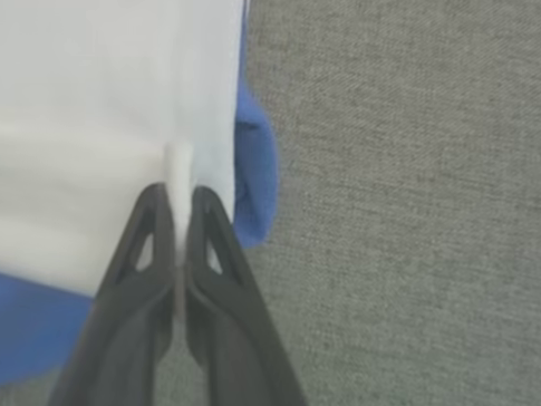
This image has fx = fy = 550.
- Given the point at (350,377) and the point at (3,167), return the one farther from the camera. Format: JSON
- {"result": "point at (350,377)"}
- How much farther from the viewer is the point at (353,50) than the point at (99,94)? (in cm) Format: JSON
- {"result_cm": 3.4}
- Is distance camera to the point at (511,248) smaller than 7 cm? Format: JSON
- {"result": false}
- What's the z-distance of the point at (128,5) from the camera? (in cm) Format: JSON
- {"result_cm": 13.6}
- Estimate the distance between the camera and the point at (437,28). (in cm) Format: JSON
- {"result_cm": 16.3}
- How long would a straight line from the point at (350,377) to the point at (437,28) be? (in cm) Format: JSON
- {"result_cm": 9.7}
